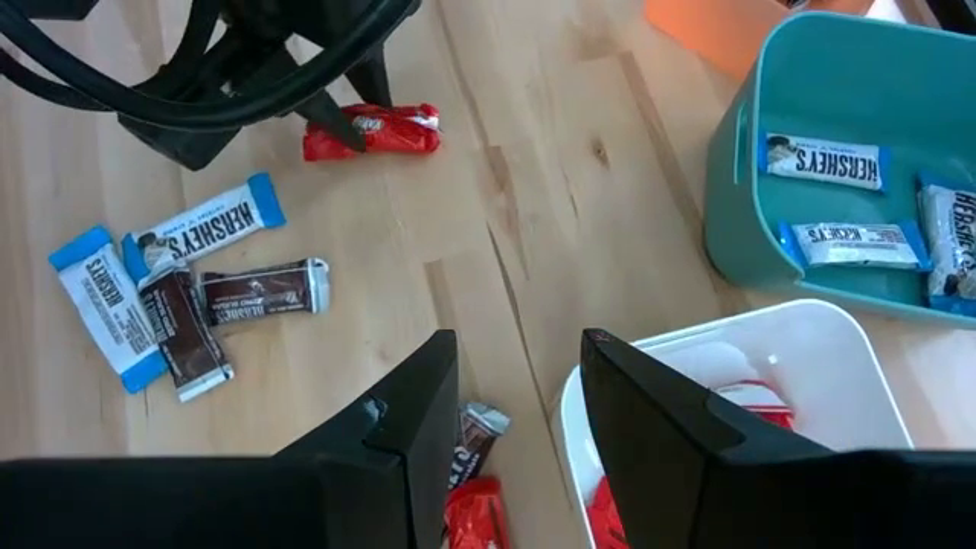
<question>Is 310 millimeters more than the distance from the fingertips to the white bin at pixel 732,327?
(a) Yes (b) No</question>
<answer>(a)</answer>
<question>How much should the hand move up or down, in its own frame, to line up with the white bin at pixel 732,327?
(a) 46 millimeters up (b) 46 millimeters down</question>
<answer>(b)</answer>
